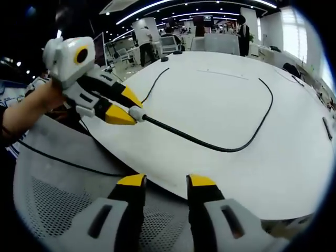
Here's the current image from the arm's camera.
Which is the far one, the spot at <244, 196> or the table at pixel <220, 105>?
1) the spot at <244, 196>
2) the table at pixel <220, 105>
2) the table at pixel <220, 105>
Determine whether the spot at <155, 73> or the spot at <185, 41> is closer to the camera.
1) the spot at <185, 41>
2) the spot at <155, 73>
2) the spot at <155, 73>
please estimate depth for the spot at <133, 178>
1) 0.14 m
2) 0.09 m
2) 0.09 m
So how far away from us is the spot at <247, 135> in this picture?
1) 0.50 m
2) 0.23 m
2) 0.23 m
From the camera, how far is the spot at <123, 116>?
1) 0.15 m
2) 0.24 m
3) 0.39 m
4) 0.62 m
1) 0.15 m
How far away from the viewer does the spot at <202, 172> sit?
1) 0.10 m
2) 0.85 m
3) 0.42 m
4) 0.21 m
4) 0.21 m
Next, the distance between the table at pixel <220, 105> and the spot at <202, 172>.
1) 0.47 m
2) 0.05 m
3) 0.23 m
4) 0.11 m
3) 0.23 m
